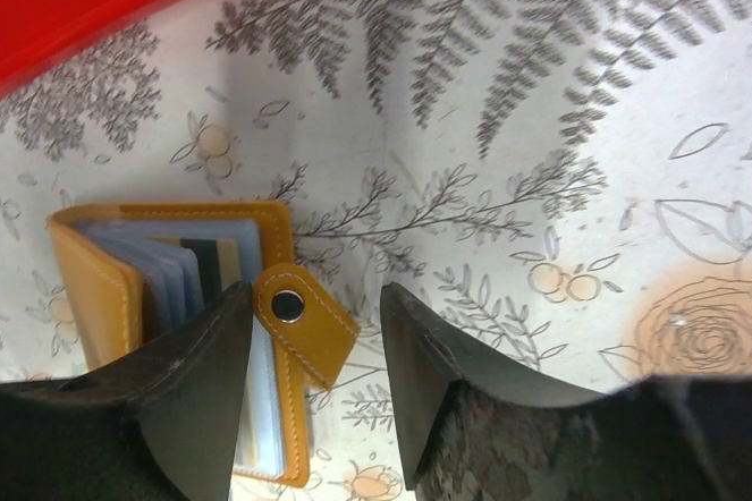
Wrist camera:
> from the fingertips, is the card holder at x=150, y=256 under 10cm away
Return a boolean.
true
